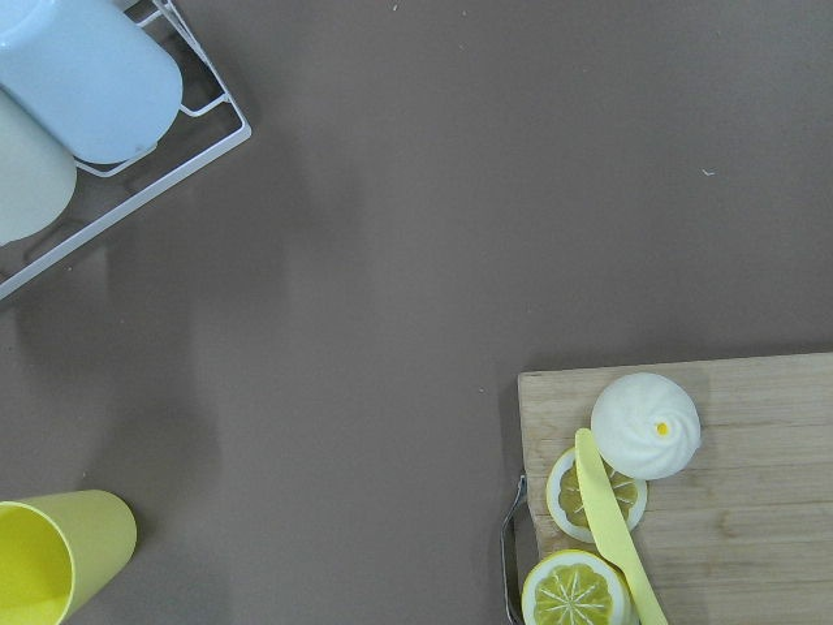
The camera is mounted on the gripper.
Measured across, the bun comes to fifty-six millimetres.
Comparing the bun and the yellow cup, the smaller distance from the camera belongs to the bun.
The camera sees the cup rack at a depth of four hundred five millimetres.
